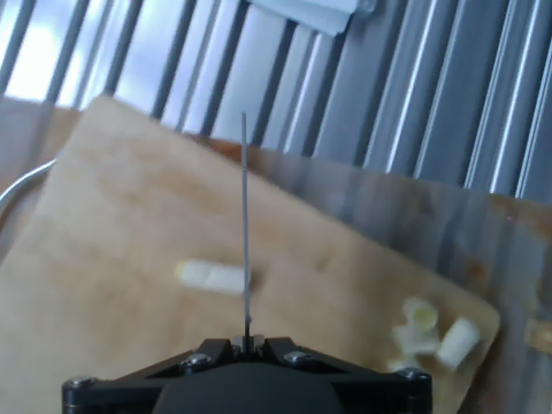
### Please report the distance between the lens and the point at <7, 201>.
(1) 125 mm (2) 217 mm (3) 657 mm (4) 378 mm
(4)

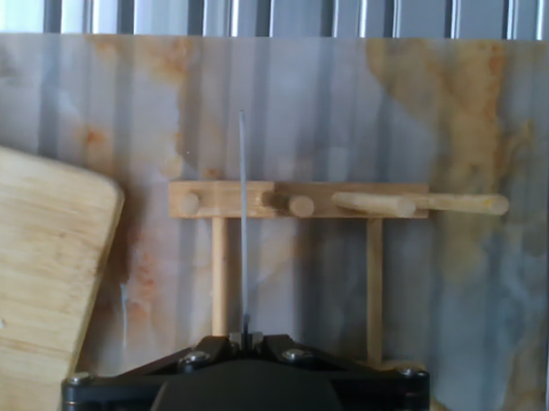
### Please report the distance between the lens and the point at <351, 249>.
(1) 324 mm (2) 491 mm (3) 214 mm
(1)

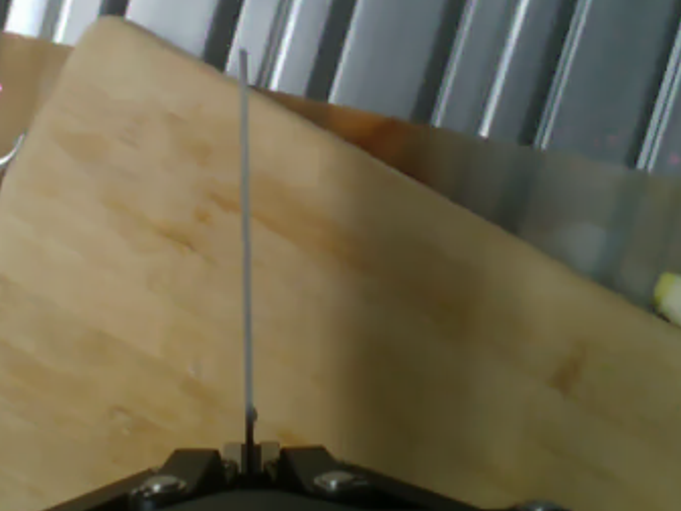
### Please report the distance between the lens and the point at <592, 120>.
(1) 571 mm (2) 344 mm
(2)

